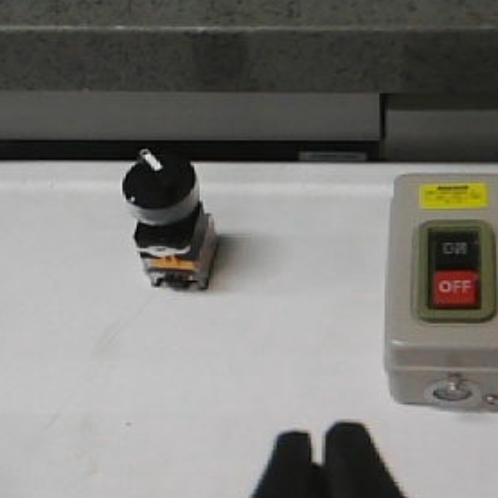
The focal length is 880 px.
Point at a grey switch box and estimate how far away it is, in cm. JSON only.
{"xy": [455, 328], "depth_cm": 36.3}
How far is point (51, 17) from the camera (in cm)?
44.3
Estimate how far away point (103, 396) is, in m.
0.412
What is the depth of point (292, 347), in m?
0.422
